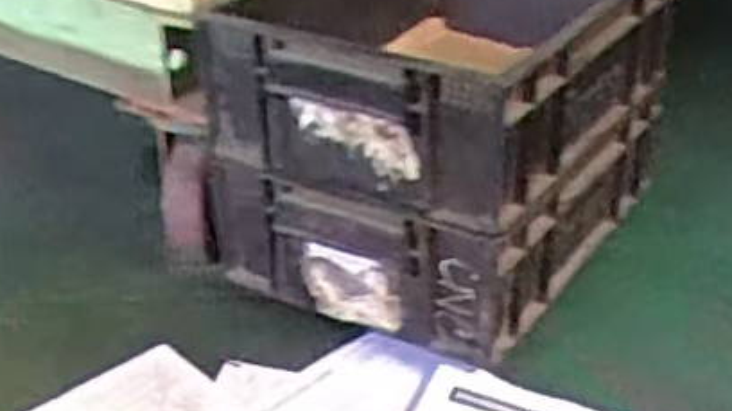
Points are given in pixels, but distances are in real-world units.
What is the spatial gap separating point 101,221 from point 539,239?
470mm

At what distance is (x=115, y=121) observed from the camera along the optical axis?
0.939 meters

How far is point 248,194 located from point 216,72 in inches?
3.53

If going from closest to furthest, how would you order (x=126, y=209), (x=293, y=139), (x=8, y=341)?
(x=293, y=139), (x=8, y=341), (x=126, y=209)

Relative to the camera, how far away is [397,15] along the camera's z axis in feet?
3.481

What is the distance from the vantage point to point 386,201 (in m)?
0.736

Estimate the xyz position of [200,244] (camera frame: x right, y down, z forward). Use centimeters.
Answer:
(-12.8, 3.1, 85.2)

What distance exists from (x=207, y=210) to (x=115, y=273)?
0.102m

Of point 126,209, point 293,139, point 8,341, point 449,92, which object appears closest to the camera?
point 449,92

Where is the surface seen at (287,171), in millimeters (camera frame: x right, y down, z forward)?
(-55, -24, 774)

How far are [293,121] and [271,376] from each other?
0.184 metres

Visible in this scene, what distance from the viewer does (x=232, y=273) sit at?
0.846 metres

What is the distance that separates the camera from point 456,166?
72.0 cm

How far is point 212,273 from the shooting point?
0.866 meters

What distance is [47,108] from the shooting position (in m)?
0.943

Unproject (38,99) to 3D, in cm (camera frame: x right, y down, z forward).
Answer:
(-27.3, -8.8, 94.1)

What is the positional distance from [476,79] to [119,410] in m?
0.331

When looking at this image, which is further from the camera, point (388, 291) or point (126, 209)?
point (126, 209)

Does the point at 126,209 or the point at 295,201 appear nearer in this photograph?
the point at 295,201

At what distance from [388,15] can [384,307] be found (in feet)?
1.210

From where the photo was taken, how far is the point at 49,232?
1.046m

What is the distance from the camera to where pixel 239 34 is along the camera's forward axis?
28.82 inches

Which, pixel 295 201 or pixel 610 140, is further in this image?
pixel 610 140
